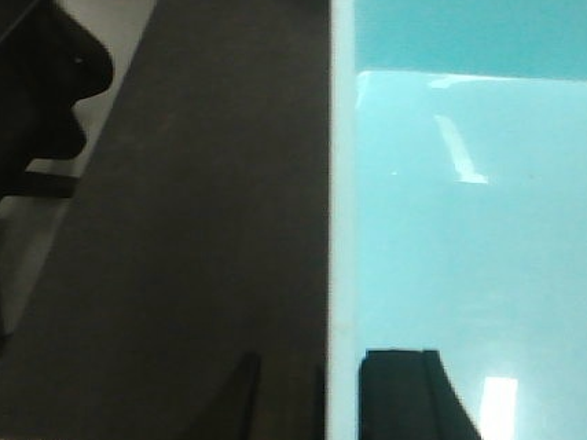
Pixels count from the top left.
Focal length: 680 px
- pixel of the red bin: not in the image
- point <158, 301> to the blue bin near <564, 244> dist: 0.38 m
